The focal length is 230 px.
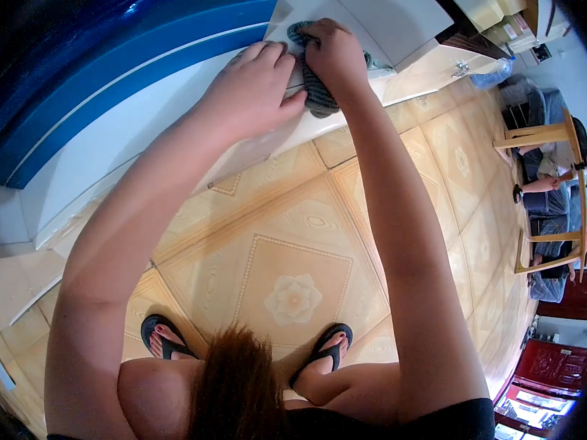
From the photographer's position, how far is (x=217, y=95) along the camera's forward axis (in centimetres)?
17.9

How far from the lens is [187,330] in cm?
44.2

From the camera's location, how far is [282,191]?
1.764 ft

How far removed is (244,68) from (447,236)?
2.882 feet

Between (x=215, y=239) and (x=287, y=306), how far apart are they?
0.24 m

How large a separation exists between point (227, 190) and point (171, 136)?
0.33 meters

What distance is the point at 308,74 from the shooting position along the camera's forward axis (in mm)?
233

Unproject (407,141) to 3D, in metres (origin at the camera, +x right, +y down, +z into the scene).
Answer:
(0.406, -0.272, 0.689)

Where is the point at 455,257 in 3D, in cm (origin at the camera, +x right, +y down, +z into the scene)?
(65.4, 15.1, 72.9)

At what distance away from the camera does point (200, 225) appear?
465 millimetres

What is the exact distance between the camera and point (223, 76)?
18.5 cm

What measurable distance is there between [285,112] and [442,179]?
2.590ft

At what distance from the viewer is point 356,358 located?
0.59 m

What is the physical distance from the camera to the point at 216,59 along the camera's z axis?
0.20 meters

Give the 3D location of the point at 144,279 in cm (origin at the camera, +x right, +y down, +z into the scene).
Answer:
(-34.2, 14.0, 42.8)

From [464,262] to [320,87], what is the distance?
0.93 metres

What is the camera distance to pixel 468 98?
0.87 metres
